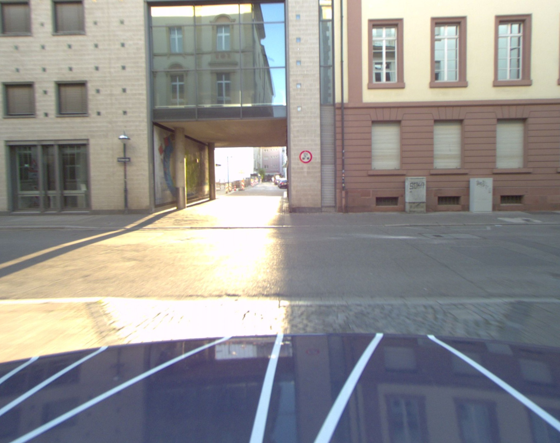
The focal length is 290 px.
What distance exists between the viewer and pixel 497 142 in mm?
12403

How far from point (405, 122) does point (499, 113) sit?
13.1ft

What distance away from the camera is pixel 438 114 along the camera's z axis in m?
12.2

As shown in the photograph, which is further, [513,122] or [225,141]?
[225,141]

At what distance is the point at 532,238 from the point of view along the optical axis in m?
8.76

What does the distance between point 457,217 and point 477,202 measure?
1185 mm

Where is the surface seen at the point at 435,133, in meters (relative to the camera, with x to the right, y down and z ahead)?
(6.84, -3.90, 12.56)

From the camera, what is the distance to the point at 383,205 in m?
13.1

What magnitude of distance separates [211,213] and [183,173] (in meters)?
2.68

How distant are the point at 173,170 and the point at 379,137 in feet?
34.8

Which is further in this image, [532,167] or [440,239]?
[532,167]

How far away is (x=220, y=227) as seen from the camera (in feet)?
36.3

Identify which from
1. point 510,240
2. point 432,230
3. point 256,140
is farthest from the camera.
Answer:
point 256,140

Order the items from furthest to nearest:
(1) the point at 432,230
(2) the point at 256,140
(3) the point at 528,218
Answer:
(2) the point at 256,140 > (3) the point at 528,218 > (1) the point at 432,230

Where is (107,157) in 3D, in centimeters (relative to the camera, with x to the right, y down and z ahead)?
(-773, -288, 1284)

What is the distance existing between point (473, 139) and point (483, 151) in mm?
676

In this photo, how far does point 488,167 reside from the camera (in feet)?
41.1

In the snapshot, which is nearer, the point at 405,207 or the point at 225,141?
the point at 405,207

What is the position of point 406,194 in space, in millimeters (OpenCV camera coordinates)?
(5429, -1212, 12607)

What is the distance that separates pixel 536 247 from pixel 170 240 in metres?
10.2

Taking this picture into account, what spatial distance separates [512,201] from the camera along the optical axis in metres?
12.9

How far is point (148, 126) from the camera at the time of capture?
41.4 ft

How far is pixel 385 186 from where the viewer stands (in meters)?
12.7
